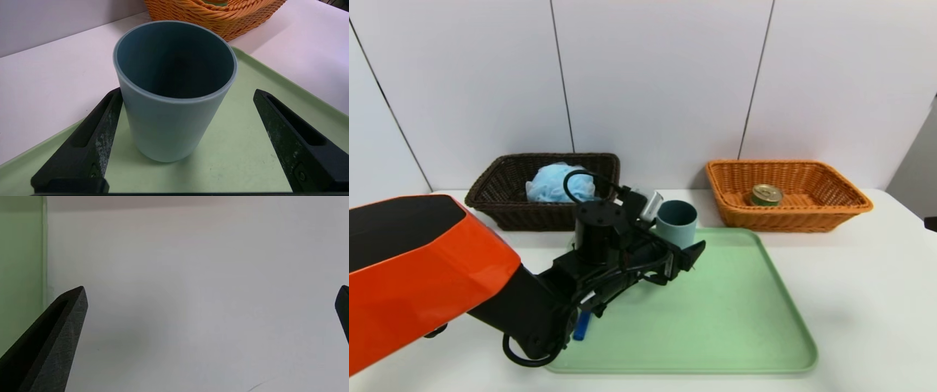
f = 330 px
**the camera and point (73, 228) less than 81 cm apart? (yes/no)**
Yes

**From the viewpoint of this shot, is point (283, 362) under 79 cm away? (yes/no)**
Yes

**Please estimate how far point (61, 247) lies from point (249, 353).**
In the real scene, point (61, 247) and point (249, 353) are separated by 22.6 cm, point to point.

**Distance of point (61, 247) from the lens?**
Point (61, 247) lies at roughly 35.1 cm from the camera.

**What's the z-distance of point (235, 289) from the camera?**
The estimated depth of point (235, 289) from the camera is 34.9 cm.

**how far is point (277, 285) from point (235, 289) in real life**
Measured in 3D, the distance from point (235, 289) to point (277, 285) is 4.8 cm.

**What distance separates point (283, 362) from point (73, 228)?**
Straight-line distance, point (283, 362) to point (73, 228): 26.4 cm.

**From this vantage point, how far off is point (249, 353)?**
Looking through the camera, point (249, 353) is about 32.9 cm away.

